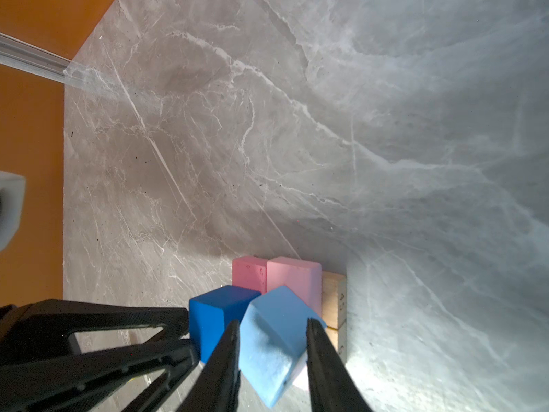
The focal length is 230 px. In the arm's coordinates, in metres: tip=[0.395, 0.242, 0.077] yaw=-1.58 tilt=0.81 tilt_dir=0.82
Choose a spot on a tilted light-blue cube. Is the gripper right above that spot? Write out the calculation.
Tilted light-blue cube: pixel (265, 356)
Where the gripper would land: (284, 322)
Gap right in the picture ≈ -0.006 m
Gap up in the picture ≈ -0.012 m
Picture right, in the arm's axes = (cos(yaw), sin(yaw)) = (cos(-1.58), sin(-1.58)) = (-0.009, -1.000)
Picture up, in the arm's axes = (-sin(yaw), cos(yaw)) = (1.000, -0.009)
Move = gap right × picture right + gap up × picture up = -0.006 × (-0.009, -1.000) + (-0.012) × (1.000, -0.009) = (-0.012, 0.006) m
Goal = tip + move = (0.395, 0.242) + (-0.012, 0.006) = (0.383, 0.248) m
Length of the move = √((-0.012)² + 0.006²) = 0.013 m
Lined up (within 0.02 m)? 0.013 < 0.02, so yes
